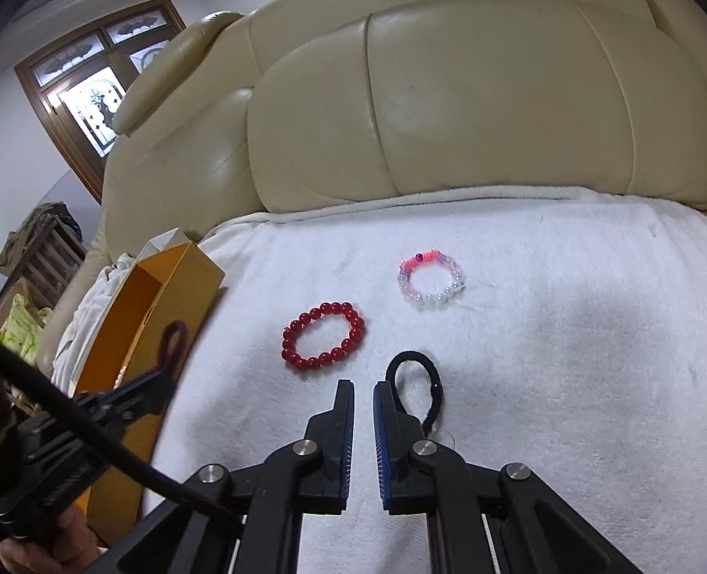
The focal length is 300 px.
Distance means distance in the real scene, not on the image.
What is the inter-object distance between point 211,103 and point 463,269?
60.3cm

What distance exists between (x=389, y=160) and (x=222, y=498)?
31.6cm

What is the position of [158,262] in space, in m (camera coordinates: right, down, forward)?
(-0.279, -0.040, 0.370)

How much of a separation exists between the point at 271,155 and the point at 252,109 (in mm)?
118

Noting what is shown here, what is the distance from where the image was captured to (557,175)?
238 mm

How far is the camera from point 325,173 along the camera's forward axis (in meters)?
0.350

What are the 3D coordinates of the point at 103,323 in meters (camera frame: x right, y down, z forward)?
(-0.376, 0.046, 0.339)

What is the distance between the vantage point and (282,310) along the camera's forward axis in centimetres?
26.8

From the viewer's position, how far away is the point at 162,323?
0.262 meters

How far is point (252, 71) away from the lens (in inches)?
17.99

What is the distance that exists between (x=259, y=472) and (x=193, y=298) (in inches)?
10.93

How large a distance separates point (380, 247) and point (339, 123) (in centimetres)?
16.3

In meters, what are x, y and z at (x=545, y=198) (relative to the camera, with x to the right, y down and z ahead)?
(0.188, -0.092, 0.248)

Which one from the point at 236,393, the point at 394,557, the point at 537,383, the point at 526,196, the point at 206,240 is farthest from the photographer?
the point at 206,240

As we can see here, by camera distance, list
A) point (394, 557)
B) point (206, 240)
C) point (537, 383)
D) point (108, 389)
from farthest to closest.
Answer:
1. point (206, 240)
2. point (108, 389)
3. point (537, 383)
4. point (394, 557)

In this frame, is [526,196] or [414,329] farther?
[526,196]

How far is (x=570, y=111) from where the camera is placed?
203 millimetres

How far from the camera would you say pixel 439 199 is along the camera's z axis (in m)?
0.297

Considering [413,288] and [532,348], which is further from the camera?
[413,288]

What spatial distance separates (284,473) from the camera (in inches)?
2.55

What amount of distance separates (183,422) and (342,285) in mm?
195

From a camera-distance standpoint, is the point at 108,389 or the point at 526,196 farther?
the point at 108,389

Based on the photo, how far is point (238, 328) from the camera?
0.278m
